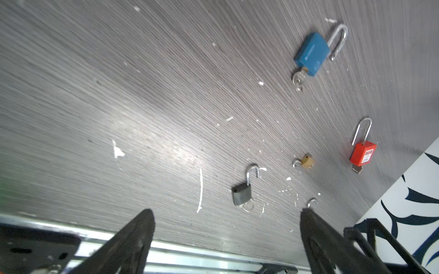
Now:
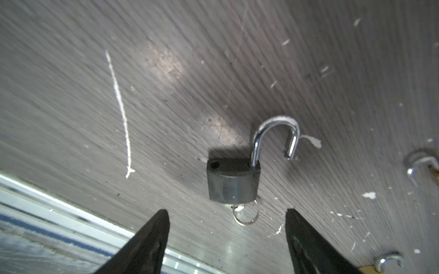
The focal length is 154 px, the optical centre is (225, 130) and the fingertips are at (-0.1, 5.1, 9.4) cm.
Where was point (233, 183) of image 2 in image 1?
[243, 194]
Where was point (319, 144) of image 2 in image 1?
[265, 169]
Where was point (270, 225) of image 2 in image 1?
[258, 209]
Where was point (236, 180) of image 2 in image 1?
[244, 193]
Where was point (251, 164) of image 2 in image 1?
[247, 184]
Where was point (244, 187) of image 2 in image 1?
[247, 195]
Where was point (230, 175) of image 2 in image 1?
[241, 192]
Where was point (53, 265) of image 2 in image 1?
out of view
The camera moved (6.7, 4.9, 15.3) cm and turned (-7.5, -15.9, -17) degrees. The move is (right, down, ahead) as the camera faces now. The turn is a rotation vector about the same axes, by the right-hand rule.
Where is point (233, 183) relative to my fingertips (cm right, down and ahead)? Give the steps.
In image 1: (243, 194)
Lens distortion: small, but non-square pixels can throw off triangulation
Depth ≈ 8.8 cm
Right of the camera ≈ 0.5 cm
Down from the camera ≈ 2.8 cm
Offset = (right, down, depth) - fingertips = (0.5, 2.8, 8.8) - (-0.1, 5.1, 9.4) = (0.6, -2.3, -0.6) cm
Would closing now pinch that exact spot? no
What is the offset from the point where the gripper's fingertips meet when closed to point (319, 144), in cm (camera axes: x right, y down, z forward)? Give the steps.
In image 1: (265, 169)
Lens distortion: small, but non-square pixels can throw off triangulation
Depth ≈ 9.0 cm
Right of the camera = (x - centre x) × depth / focal length = (319 - 225) × 9.0 / 154 = 5.5 cm
Down from the camera = (y - centre y) × depth / focal length = (144 - 130) × 9.0 / 154 = 0.8 cm
Offset = (right, down, depth) - fingertips = (5.5, 0.8, 9.0) - (-0.1, 5.1, 9.4) = (5.6, -4.3, -0.4) cm
Would closing now pinch that exact spot? no
